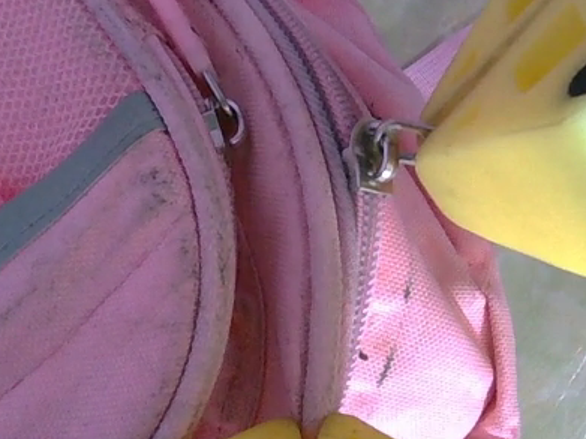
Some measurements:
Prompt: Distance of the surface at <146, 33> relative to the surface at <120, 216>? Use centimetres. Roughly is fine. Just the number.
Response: 4

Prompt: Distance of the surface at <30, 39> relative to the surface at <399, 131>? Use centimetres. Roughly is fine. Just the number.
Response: 8

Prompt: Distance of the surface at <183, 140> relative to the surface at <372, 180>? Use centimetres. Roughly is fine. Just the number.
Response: 4

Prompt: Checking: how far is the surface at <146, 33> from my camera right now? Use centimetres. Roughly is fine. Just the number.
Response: 12

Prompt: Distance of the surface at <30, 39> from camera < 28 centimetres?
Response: yep

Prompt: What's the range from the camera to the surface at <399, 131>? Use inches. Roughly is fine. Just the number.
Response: 4

